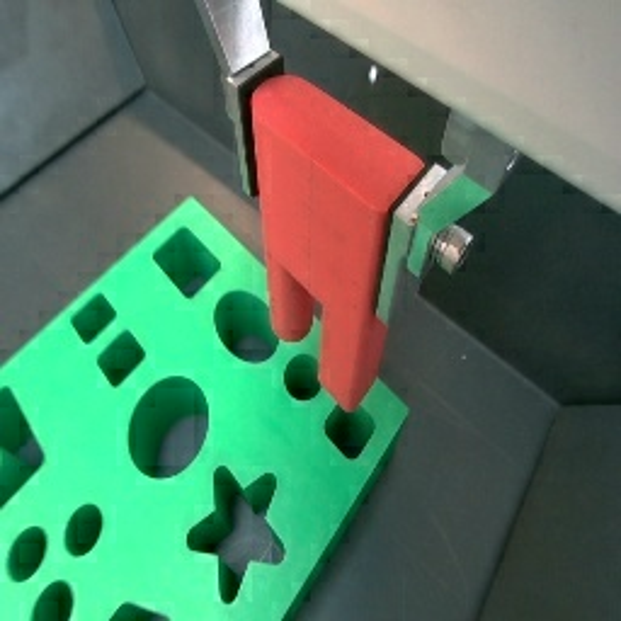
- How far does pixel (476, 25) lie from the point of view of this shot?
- Approximately 0.065 m
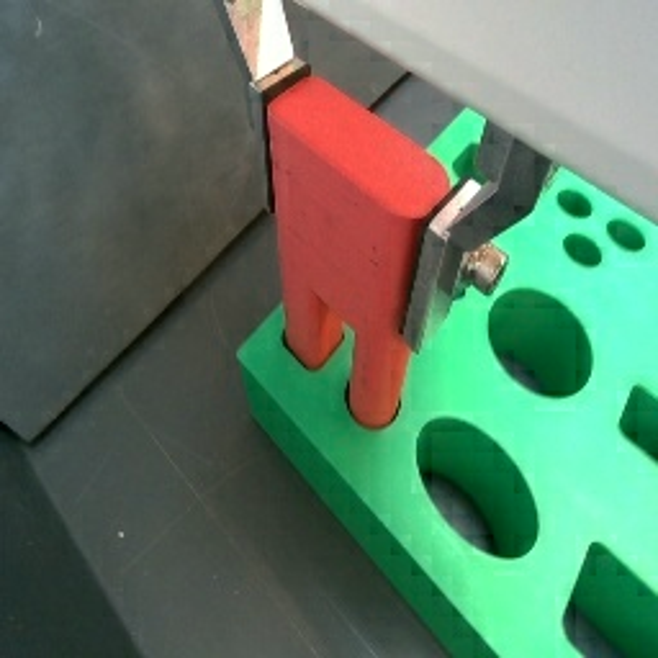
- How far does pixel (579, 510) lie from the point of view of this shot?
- Approximately 0.166 m
